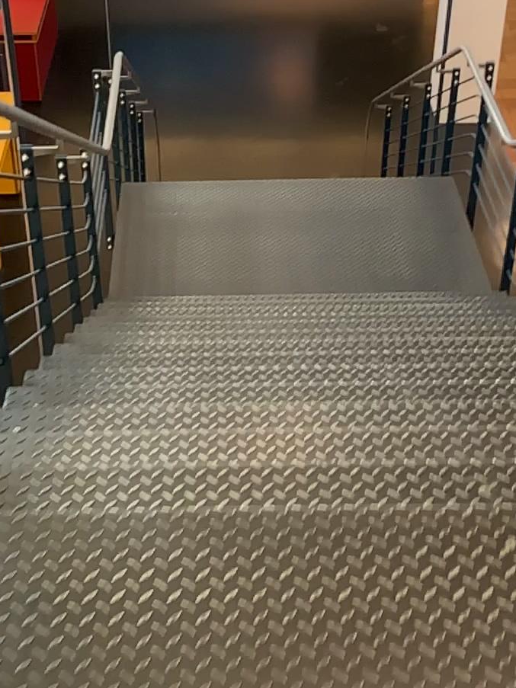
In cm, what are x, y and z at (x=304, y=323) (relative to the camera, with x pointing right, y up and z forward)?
(18, 8, 482)

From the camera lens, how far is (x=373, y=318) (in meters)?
4.97

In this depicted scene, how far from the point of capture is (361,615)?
193 cm

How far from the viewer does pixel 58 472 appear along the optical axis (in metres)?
2.36

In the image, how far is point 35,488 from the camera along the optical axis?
7.24 ft

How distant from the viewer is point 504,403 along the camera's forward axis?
10.5ft

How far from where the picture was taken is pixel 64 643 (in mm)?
1871

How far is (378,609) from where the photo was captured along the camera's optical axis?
1938 millimetres

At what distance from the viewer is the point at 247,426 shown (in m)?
2.90

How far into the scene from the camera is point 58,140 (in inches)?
147
